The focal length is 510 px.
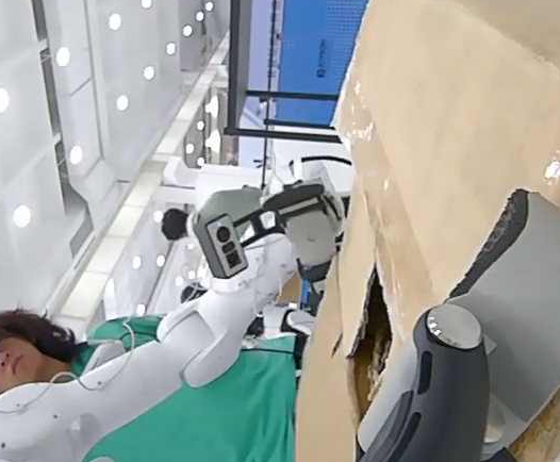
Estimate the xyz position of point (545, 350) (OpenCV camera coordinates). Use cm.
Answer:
(4.5, 2.1, 9.6)

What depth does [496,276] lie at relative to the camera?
100 mm

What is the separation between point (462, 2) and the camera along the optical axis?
190 mm

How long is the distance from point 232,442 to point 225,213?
524 mm

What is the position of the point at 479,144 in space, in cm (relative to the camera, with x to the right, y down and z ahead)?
(5.8, -2.5, 16.3)

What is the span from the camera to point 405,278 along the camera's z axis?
0.20 metres

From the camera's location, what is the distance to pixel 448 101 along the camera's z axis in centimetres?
18.5

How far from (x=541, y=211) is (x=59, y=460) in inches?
27.50

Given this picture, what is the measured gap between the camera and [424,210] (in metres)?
0.20

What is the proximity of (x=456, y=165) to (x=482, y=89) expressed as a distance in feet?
0.08

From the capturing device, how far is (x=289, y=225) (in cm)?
51.4

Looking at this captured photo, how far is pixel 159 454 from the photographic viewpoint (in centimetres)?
89.4

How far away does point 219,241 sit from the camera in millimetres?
534

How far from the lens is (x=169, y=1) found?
6498mm

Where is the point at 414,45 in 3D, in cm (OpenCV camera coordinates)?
(5.4, -7.7, 22.0)
